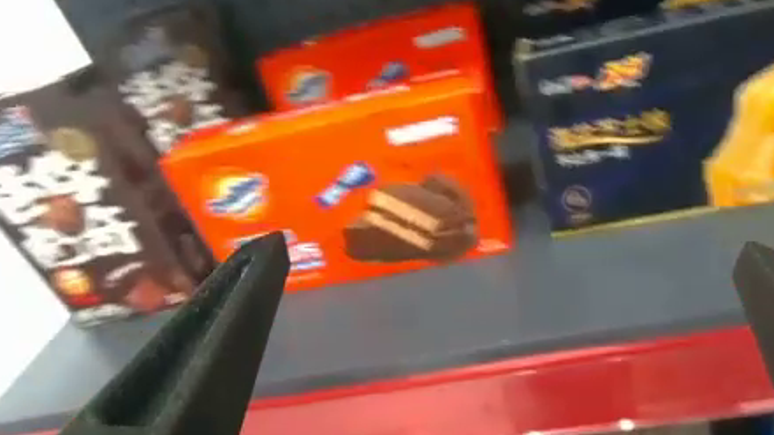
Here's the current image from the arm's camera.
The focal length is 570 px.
**Question:** Does hugging the left side of the frame give more or less clearance from the red edge strip than hugging the right side?
(A) less
(B) more
**Answer:** B

**Question:** Suppose a robot drags the red edge strip a little to the left. Relative to the image, is that toward the centre or away from the centre?
(A) away from the centre
(B) toward the centre
**Answer:** B

